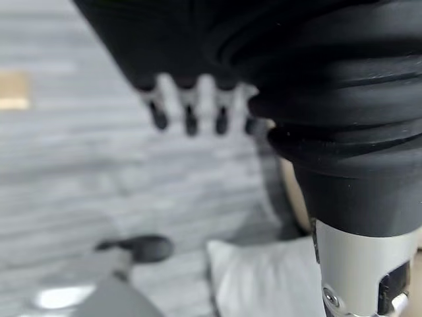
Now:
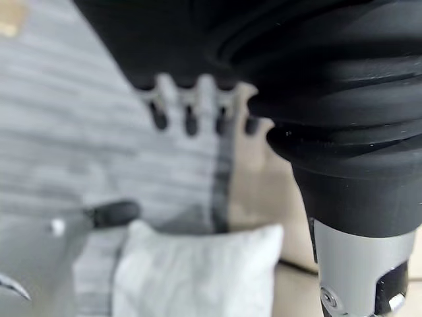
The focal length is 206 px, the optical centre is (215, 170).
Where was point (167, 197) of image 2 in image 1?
[228, 209]
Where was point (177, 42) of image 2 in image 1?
on the gripper
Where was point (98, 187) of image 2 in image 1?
[164, 222]
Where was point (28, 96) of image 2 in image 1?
[68, 162]
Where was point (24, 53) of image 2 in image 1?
[45, 121]
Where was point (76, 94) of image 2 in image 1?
[109, 141]
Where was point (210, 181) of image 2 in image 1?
[260, 181]
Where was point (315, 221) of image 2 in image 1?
on the gripper
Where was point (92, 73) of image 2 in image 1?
[114, 114]
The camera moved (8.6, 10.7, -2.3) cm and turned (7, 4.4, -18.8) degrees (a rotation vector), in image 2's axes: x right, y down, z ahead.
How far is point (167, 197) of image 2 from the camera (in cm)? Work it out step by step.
Same point in image 1: (228, 209)
Lens distortion: small
Corrected for the turn = (228, 209) rotated by (-7, -4.4, 18.8) degrees = (195, 235)
Shift in y = 235 - 197 = 38 px
Pixels from centre = 235 - 170 = 65 px
Depth = (focal length * move down - pixels from centre * move ahead) / shift = (206 * 10.7 - 65 * (-2.3)) / 38 = (2204.2 - (-149.5)) / 38 = 2353.7 / 38 = 61.9 cm
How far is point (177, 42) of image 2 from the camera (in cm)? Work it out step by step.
Same point in image 1: it moves with the camera, so can't triangulate
Estimated depth ≈ 7.0 cm
